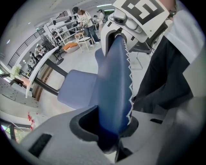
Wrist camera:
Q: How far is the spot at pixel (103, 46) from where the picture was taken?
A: 0.137m
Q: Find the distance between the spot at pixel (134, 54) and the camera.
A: 1.198m
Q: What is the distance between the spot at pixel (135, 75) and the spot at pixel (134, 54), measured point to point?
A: 0.803m
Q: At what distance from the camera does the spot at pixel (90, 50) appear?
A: 1.577m
